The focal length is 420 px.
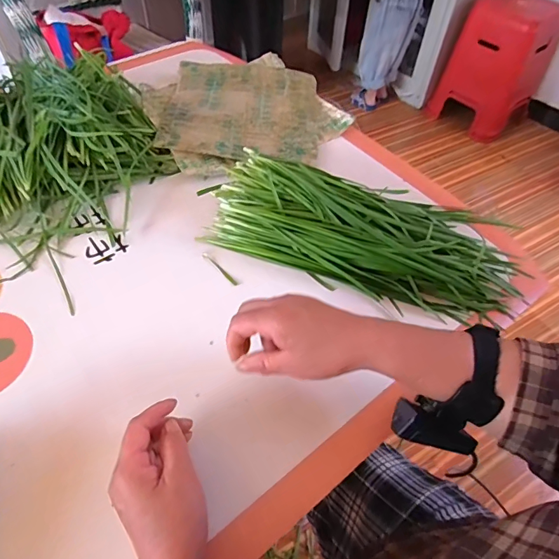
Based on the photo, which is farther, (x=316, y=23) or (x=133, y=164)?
(x=316, y=23)

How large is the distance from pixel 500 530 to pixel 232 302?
0.310 m

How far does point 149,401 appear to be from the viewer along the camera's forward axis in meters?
0.398

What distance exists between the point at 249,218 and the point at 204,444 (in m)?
0.252

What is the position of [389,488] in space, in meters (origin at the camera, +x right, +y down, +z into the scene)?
(0.136, 0.259, 0.518)

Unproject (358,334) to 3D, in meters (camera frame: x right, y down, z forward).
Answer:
(0.065, 0.045, 0.346)

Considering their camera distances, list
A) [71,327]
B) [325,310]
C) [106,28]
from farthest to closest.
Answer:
[106,28], [71,327], [325,310]

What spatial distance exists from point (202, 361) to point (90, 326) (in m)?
0.127

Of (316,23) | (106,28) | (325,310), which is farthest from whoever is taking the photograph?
(316,23)

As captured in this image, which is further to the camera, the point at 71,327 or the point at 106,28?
the point at 106,28

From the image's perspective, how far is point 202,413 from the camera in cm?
39.2

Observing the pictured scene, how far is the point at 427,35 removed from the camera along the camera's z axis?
1.788m

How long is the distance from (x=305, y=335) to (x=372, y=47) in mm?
1795

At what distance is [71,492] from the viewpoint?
351mm

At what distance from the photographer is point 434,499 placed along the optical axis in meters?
0.500

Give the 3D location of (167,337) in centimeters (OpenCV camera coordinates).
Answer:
(-11.8, 6.1, 44.1)

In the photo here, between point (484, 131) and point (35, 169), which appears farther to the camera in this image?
point (484, 131)

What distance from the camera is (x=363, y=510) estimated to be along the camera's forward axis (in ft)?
1.690

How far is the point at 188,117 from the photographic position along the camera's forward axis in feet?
2.099

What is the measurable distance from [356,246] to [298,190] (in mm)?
96

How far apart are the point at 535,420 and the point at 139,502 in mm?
296

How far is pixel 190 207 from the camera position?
0.550m

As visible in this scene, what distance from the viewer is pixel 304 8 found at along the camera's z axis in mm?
2189
